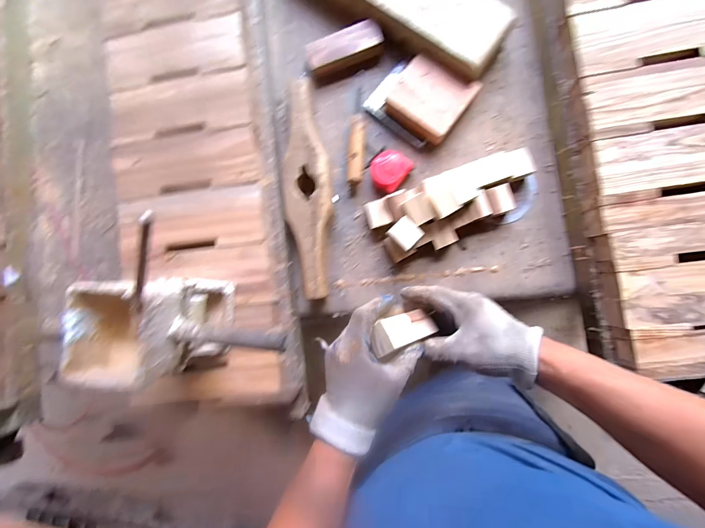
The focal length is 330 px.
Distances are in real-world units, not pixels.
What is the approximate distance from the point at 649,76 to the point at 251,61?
0.63 meters

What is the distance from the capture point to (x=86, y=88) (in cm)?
68.2

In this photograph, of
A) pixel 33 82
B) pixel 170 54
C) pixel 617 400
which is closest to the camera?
pixel 617 400

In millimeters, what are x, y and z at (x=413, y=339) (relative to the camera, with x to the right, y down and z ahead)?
(73, 90, 393)

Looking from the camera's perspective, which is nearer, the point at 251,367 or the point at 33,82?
the point at 251,367

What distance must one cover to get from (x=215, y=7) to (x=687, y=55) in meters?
0.75

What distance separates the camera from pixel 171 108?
0.55 metres

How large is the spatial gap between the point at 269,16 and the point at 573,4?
0.52 metres

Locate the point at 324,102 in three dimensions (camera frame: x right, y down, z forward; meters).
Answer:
(-0.052, -0.305, 0.625)

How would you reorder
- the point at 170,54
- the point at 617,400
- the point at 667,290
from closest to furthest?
1. the point at 617,400
2. the point at 667,290
3. the point at 170,54

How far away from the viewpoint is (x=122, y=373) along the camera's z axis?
1.297 feet

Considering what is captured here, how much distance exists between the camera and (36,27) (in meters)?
0.69

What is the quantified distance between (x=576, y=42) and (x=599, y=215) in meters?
0.27

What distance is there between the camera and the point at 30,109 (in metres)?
0.67

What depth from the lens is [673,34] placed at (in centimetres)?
49.8

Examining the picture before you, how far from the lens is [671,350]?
0.47m

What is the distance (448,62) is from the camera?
0.57 m

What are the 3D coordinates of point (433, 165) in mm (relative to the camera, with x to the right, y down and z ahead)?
(149, -183, 610)

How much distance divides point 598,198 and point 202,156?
0.63 metres

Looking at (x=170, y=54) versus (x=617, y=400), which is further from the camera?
(x=170, y=54)

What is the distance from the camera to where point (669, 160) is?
1.571ft

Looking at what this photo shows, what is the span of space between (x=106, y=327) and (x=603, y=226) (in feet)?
2.26

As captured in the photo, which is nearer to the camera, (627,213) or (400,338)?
(400,338)
